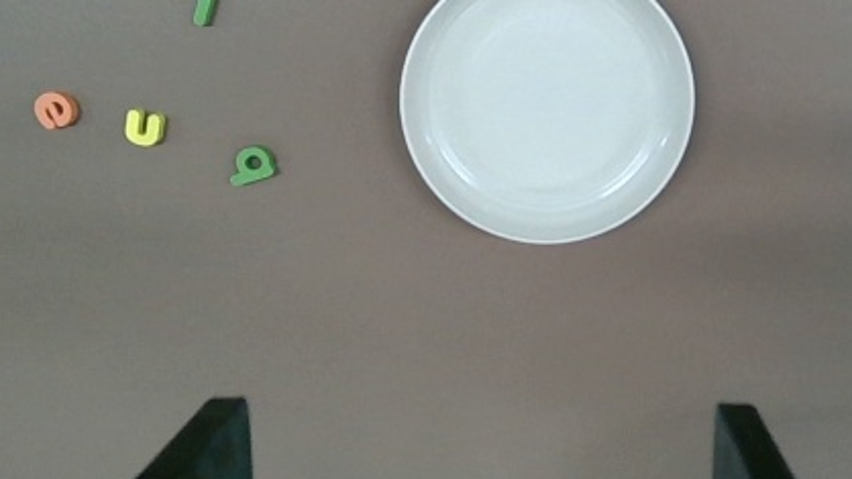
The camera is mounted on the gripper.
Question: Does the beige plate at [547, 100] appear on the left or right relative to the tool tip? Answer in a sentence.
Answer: Measured against the claw, the beige plate at [547, 100] lies right.

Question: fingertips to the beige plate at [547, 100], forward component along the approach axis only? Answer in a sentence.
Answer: The forward distance from the fingertips along the approach axis to the beige plate at [547, 100] is 15.6 inches.

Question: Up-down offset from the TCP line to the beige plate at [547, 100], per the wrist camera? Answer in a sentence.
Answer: From the hand camera's perspective, the beige plate at [547, 100] is offset from the gripper centerline by 1.5 inches up.

